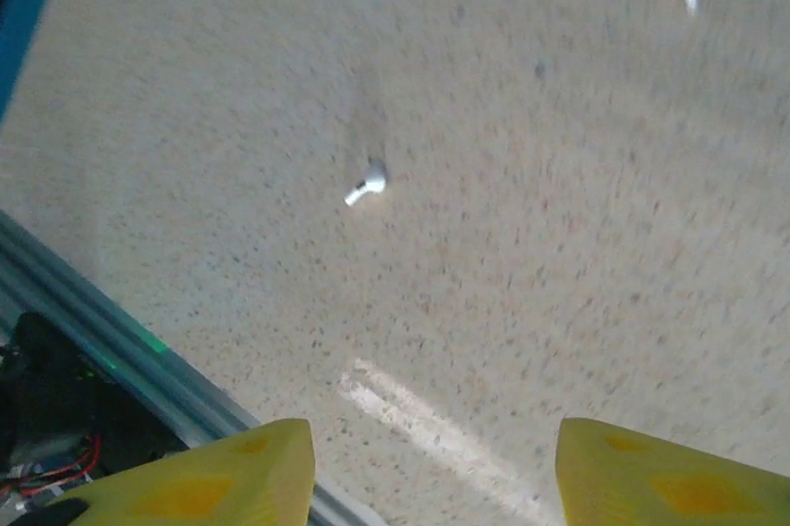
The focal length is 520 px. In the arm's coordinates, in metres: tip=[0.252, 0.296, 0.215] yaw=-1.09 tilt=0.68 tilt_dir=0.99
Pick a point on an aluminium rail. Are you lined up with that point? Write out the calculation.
Aluminium rail: pixel (93, 293)
Going straight down, the gripper lands at: (570, 356)
Gap right in the picture ≈ -0.379 m
Gap up in the picture ≈ 0.042 m
Picture right, in the arm's axes = (cos(yaw), sin(yaw)) = (cos(-1.09), sin(-1.09)) = (0.462, -0.887)
Picture up, in the arm's axes = (-sin(yaw), cos(yaw)) = (0.887, 0.462)
Move = gap right × picture right + gap up × picture up = -0.379 × (0.462, -0.887) + 0.042 × (0.887, 0.462) = (-0.138, 0.356) m
Target = tip + move = (0.252, 0.296) + (-0.138, 0.356) = (0.114, 0.652) m
Distance to move = √((-0.138)² + 0.356²) = 0.382 m
Lined up (within 0.02 m)? 0.382 ≥ 0.02, so no
